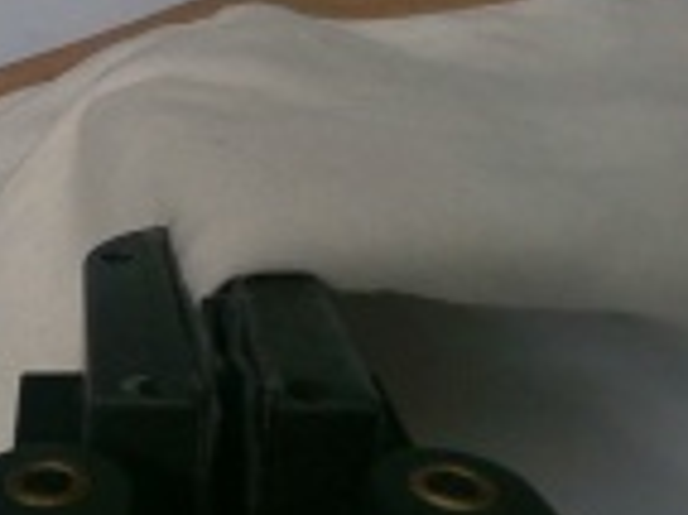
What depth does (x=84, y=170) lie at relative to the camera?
12.3 centimetres

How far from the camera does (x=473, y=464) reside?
79mm

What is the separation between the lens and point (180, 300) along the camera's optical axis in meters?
0.09

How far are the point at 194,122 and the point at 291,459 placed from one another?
5.6 centimetres

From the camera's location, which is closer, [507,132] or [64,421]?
[64,421]

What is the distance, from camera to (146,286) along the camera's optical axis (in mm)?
94

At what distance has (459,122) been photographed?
0.13 metres

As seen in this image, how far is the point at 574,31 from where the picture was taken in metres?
0.15

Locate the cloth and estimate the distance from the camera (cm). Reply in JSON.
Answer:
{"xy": [502, 141], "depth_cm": 12.8}

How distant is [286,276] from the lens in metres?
0.10

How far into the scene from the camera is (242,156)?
11.8 cm

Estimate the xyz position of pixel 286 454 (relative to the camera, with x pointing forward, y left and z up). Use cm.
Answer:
(7.8, 0.4, -1.4)

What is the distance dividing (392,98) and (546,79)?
0.071 ft

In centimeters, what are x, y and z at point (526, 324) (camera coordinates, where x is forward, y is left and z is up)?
(18.5, -2.8, -1.1)
